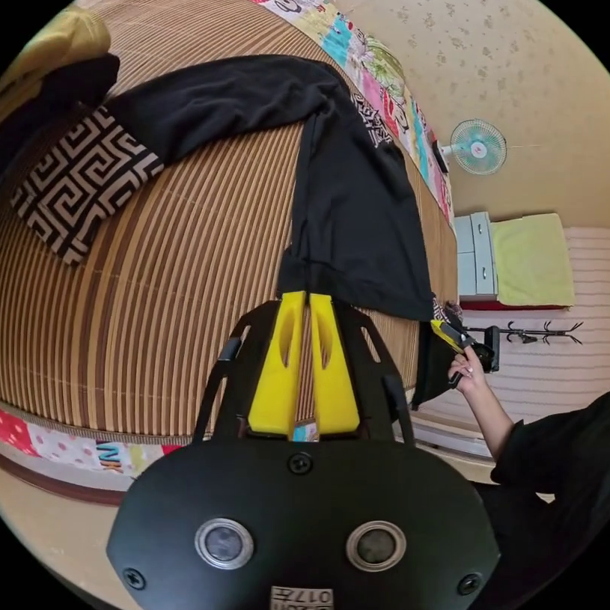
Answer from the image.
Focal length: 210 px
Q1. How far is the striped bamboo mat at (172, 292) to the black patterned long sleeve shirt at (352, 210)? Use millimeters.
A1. Roughly 365 mm.

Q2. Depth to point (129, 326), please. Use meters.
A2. Roughly 0.174 m.

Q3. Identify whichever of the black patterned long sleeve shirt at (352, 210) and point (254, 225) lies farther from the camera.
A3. The black patterned long sleeve shirt at (352, 210).

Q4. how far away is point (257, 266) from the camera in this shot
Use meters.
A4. Roughly 0.279 m.

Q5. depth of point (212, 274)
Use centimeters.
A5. Roughly 23.7 cm.

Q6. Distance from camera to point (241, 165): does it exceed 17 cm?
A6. Yes.

